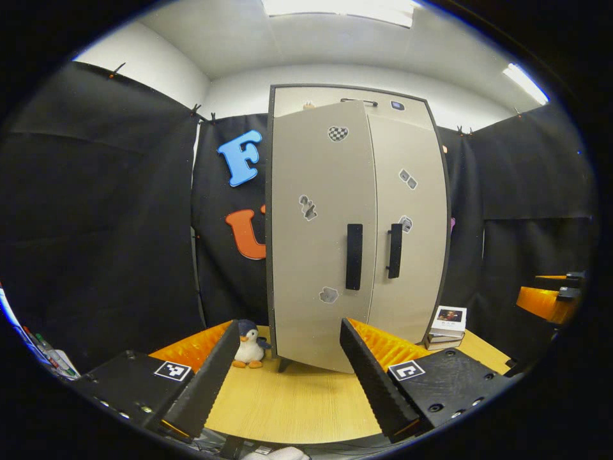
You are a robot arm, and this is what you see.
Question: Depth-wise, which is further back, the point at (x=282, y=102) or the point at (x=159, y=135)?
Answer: the point at (x=159, y=135)

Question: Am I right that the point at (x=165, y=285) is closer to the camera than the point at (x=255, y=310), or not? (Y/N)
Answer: Y

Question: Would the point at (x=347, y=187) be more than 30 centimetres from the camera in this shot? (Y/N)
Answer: Y

